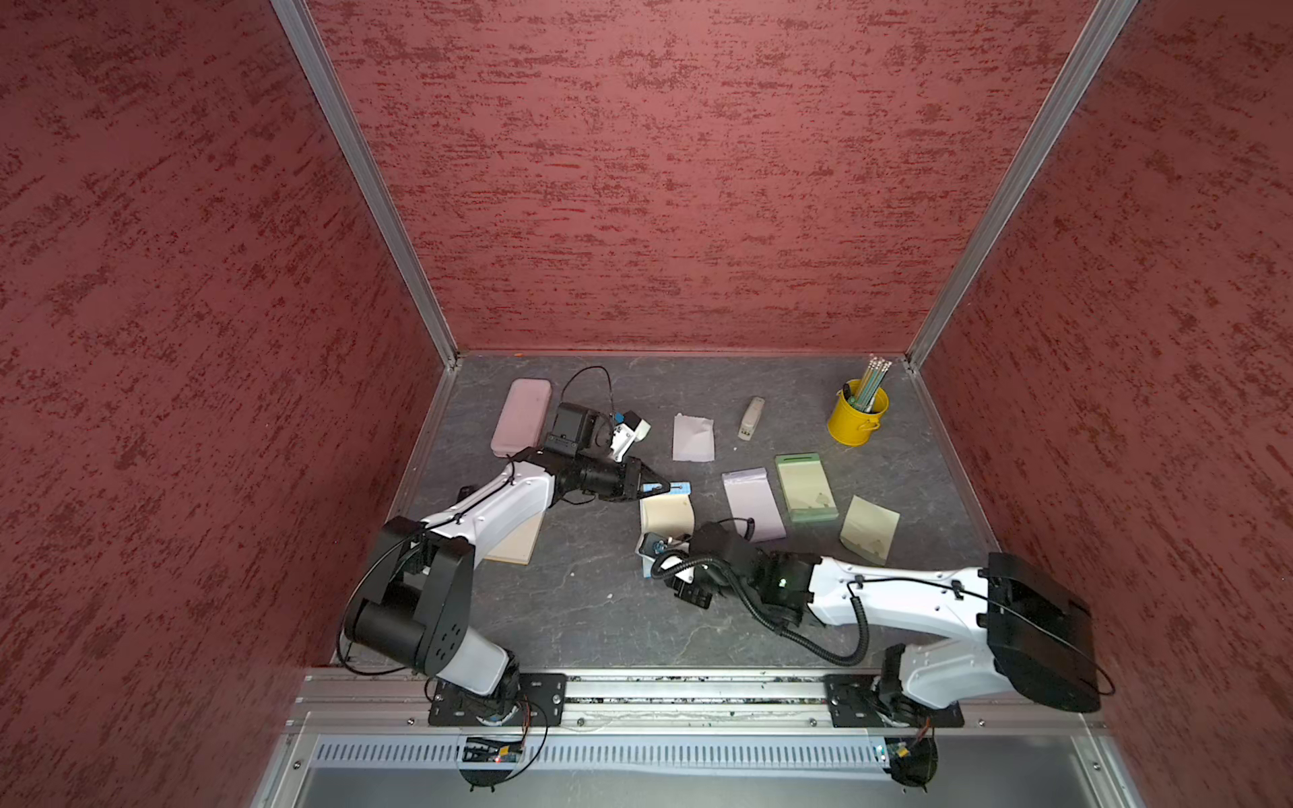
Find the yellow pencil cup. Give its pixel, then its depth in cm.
(849, 425), 101.8 cm
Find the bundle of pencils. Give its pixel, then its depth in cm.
(875, 369), 97.9 cm
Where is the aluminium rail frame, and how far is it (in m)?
(617, 740), 0.731 m
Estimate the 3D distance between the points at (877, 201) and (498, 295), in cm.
83.1
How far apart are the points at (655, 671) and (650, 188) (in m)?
0.85
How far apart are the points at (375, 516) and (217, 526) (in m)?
0.36
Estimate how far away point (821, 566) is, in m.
0.58
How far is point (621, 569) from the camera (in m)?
0.89
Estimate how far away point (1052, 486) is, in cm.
83.5
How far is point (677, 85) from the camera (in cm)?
78.9
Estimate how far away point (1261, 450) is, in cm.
54.8
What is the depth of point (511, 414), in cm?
109.1
